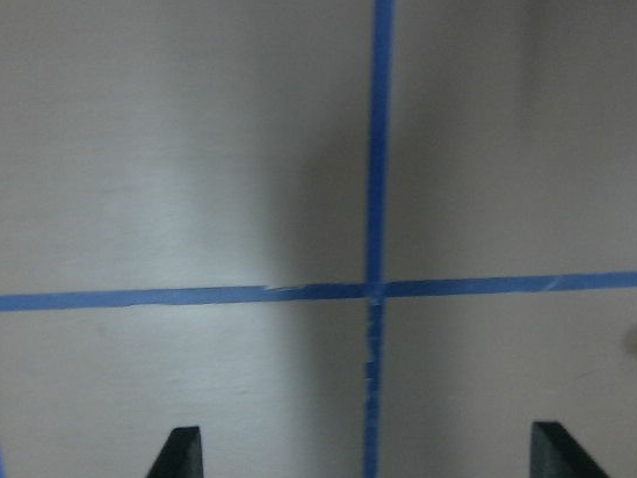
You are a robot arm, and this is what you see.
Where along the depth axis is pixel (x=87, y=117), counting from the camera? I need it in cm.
Estimated at 28.9 cm.

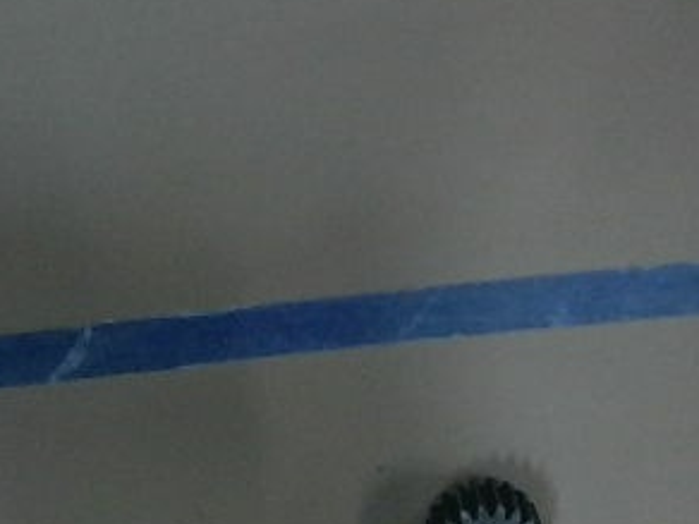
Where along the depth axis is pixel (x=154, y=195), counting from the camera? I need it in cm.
Estimated at 19.2 cm.

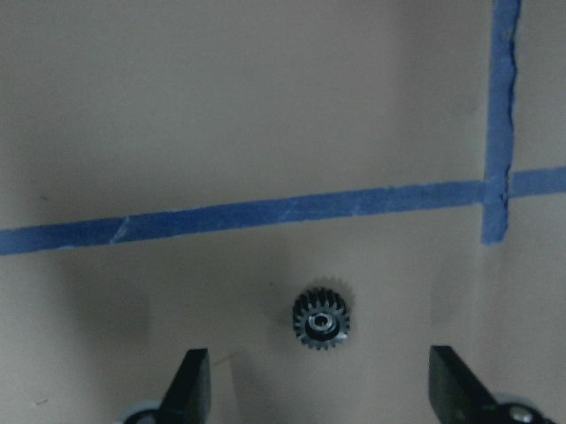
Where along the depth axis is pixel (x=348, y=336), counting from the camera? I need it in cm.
Estimated at 17.1 cm.

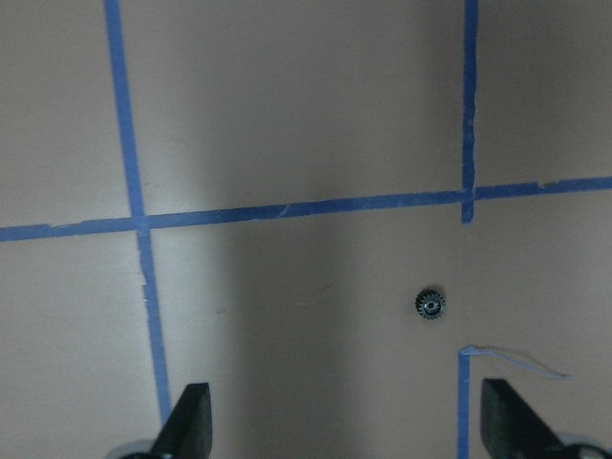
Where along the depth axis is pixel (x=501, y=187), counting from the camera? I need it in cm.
Estimated at 33.7 cm.

